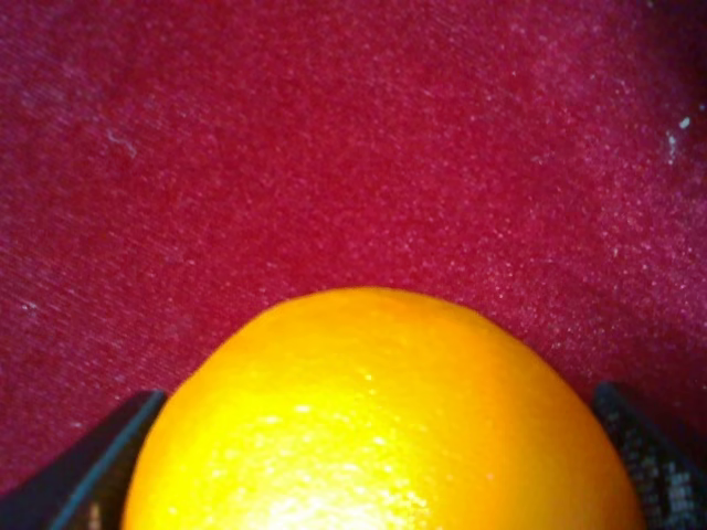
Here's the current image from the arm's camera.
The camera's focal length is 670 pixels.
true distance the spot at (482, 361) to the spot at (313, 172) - 2.4 in
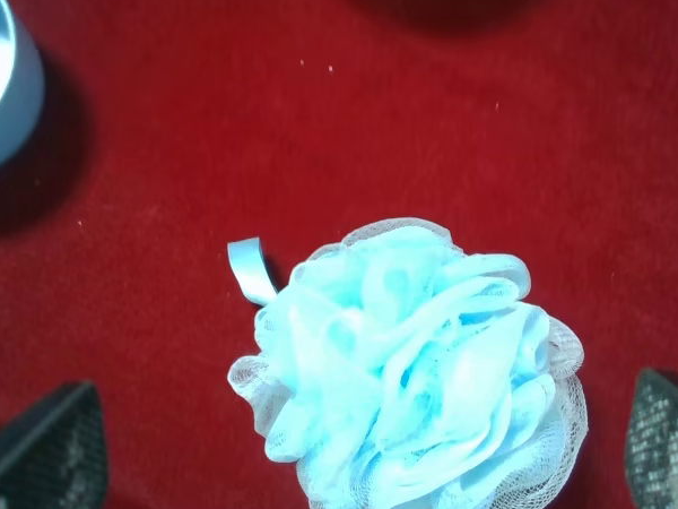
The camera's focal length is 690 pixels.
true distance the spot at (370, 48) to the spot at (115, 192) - 6.5 in
